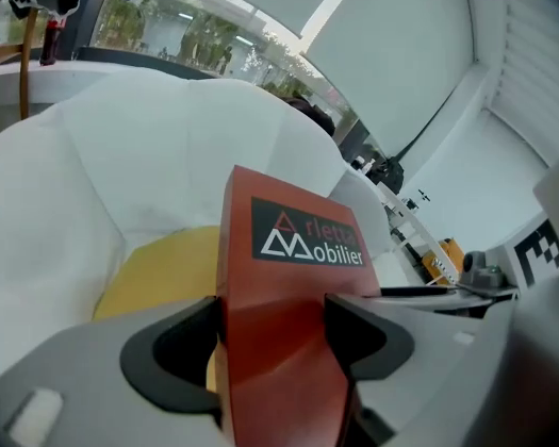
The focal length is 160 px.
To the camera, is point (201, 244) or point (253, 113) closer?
point (201, 244)

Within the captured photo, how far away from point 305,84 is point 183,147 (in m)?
0.691

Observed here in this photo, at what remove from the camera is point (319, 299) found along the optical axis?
0.102 m

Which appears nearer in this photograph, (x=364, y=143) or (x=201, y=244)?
(x=201, y=244)

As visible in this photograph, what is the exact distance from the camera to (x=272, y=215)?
11.2 cm

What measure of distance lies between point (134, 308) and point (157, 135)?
0.268 metres

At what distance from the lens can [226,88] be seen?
10.98 inches

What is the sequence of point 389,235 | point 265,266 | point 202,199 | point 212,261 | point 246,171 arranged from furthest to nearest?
point 389,235 > point 202,199 > point 212,261 > point 246,171 > point 265,266

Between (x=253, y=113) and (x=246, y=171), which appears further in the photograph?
(x=253, y=113)

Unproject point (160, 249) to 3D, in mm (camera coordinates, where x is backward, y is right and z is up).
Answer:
(-219, -191, -43)

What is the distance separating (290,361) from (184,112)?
15.04 inches

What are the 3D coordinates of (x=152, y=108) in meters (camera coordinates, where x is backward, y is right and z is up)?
(-0.192, -0.218, 0.200)

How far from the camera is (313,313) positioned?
9.7 cm

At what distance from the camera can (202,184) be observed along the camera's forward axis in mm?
295

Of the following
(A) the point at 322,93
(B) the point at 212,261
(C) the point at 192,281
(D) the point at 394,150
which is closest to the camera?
(C) the point at 192,281

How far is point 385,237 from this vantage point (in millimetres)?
421

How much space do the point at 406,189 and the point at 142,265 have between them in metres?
2.513

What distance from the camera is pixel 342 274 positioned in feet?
0.389

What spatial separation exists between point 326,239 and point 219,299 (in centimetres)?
8.8

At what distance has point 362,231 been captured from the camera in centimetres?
38.4

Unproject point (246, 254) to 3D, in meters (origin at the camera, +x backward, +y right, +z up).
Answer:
(-0.093, -0.020, -0.019)

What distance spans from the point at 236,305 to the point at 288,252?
0.046m

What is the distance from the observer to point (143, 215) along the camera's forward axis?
0.211m
